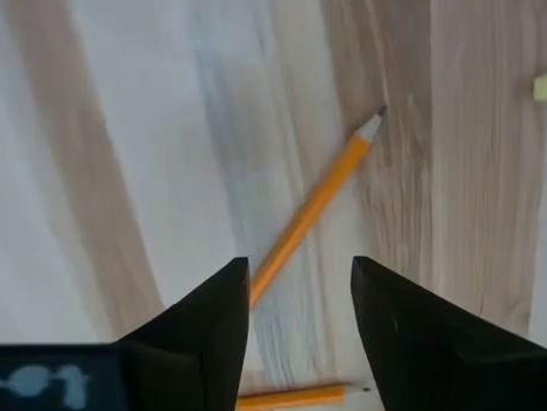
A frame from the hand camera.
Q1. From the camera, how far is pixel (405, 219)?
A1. It's roughly 6.5 in from the lens.

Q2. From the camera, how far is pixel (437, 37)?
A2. It's roughly 5.5 in from the lens.

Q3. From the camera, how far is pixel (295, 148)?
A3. It's roughly 6.2 in from the lens.

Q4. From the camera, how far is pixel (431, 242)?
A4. It's roughly 6.6 in from the lens.

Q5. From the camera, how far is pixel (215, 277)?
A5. It's roughly 3.6 in from the lens.

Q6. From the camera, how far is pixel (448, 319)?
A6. It's roughly 2.7 in from the lens.

